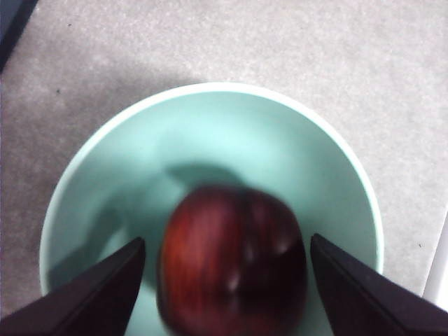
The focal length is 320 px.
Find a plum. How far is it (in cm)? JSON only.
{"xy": [231, 267], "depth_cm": 10.3}
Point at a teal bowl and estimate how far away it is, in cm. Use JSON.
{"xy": [209, 118], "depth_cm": 13.5}
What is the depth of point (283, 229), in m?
0.113
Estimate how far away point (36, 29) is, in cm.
16.0
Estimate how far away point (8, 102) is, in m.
0.156
